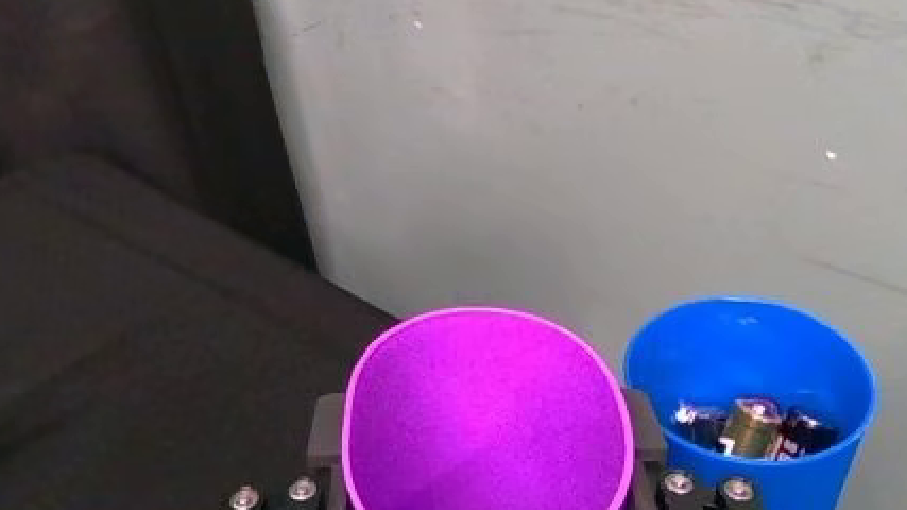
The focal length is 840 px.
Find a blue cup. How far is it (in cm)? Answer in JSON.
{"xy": [712, 351], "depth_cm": 25.1}
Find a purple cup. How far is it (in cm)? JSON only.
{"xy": [487, 426], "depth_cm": 16.9}
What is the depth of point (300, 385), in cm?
49.1
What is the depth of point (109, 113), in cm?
85.0
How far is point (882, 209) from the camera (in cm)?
54.9
